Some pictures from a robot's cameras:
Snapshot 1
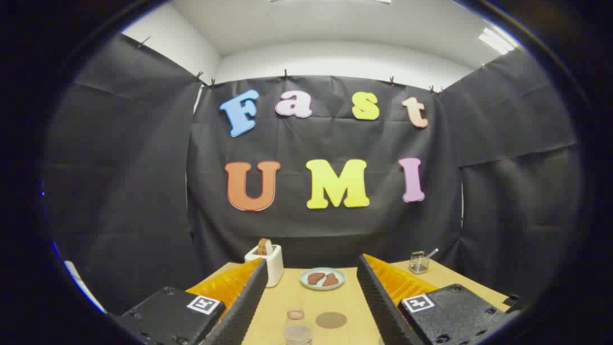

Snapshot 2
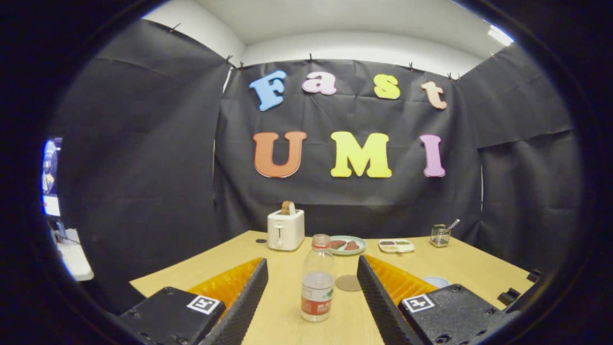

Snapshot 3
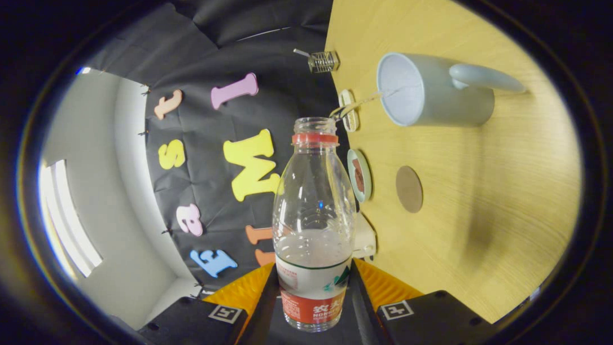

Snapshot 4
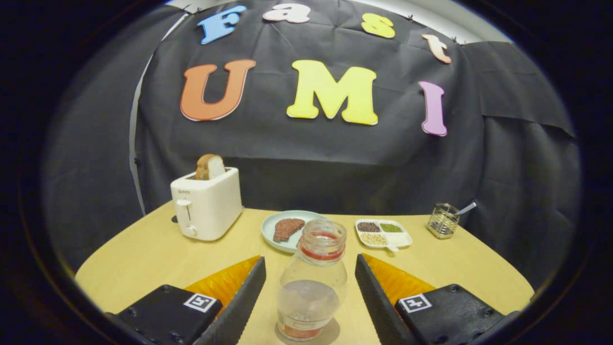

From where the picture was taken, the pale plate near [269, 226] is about 47.3 centimetres away.
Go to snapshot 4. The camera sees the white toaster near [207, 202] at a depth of 36.1 centimetres.
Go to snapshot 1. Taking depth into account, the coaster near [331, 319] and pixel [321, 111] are 123.7 centimetres apart.
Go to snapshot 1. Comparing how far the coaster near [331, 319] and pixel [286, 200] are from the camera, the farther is pixel [286, 200].
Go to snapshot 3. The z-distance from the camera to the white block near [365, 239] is 56.7 centimetres.
